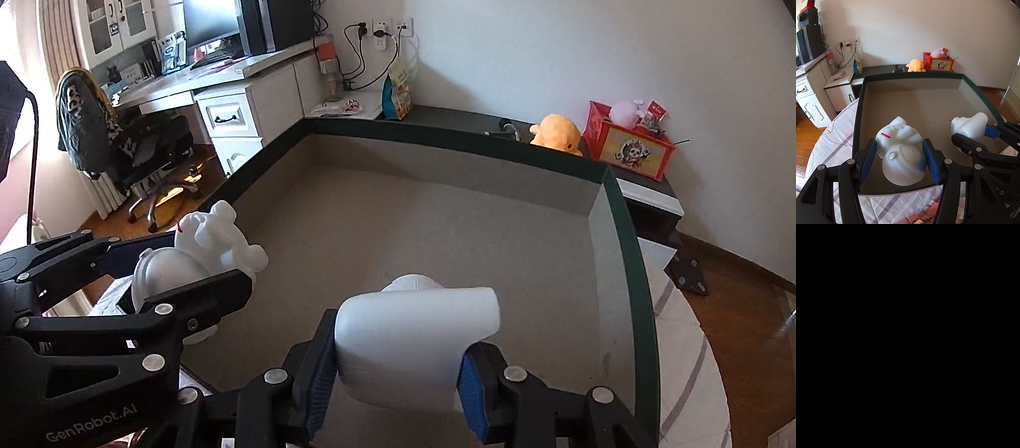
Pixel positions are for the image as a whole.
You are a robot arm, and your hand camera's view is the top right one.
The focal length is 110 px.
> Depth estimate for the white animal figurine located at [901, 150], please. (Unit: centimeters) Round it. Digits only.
9
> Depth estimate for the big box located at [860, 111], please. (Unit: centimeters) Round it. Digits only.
16
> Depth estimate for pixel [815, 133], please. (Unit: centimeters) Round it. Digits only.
87
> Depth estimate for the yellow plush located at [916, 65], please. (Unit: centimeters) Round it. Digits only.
97
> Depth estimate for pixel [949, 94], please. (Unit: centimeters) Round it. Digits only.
29
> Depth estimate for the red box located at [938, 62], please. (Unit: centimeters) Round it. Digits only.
106
